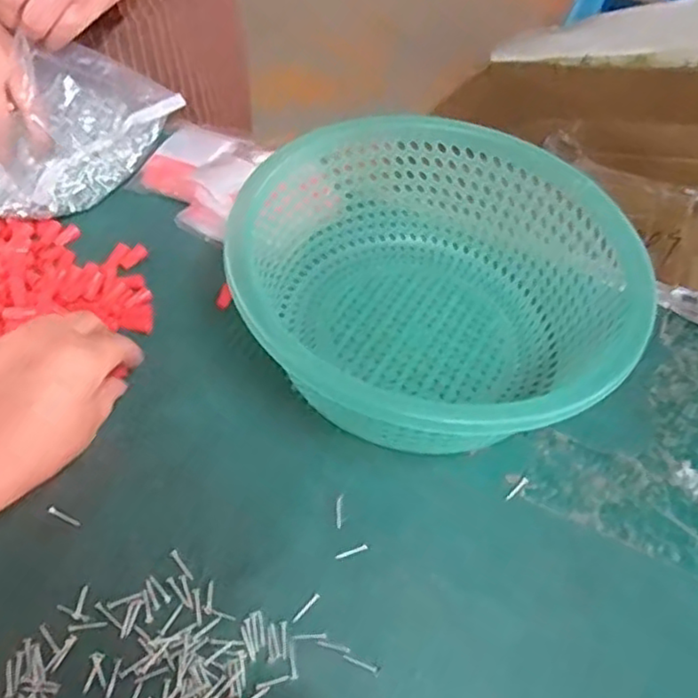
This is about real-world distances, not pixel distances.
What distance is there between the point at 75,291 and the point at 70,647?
246 millimetres

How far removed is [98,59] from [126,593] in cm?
46.4

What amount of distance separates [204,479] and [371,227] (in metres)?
0.258

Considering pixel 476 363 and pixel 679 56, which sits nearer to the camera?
pixel 476 363

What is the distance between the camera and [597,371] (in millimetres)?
460

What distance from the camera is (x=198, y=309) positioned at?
524 millimetres

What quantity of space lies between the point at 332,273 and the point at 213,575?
0.258 meters

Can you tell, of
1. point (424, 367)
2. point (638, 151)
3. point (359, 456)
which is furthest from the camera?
point (638, 151)

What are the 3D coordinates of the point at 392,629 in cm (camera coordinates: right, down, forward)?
(2.5, 16.2, 38.7)

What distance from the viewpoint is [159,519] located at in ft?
1.357

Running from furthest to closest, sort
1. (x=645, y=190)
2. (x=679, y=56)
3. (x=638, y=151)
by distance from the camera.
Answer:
(x=638, y=151)
(x=679, y=56)
(x=645, y=190)

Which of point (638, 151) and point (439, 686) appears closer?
point (439, 686)

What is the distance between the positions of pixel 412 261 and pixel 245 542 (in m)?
0.280

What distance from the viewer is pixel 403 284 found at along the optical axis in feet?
1.816

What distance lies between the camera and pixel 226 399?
474 millimetres

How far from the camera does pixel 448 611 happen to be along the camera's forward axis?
1.297 ft

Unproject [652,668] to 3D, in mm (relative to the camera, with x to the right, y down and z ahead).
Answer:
(173, 182, 381)

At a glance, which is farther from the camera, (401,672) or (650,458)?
(650,458)

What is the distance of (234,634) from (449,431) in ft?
0.628

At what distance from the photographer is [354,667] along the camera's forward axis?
0.371 meters

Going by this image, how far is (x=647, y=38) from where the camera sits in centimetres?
118.5

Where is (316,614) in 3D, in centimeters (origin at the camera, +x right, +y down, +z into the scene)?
(-1.9, 15.4, 38.7)

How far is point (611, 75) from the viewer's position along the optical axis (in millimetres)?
1241
